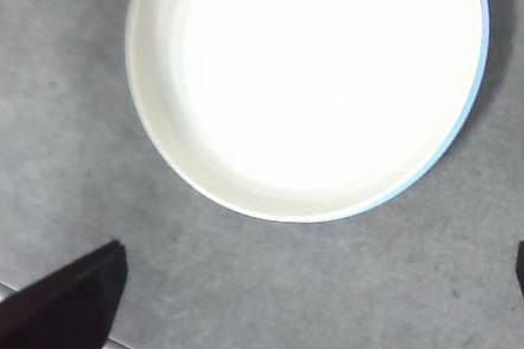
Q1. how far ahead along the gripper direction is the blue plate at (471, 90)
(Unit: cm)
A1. Roughly 14.7 cm.

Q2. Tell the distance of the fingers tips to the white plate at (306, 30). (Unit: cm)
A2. 21.4 cm from the fingertips.

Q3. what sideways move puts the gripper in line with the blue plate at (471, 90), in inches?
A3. Best guess: 2.9 in right.

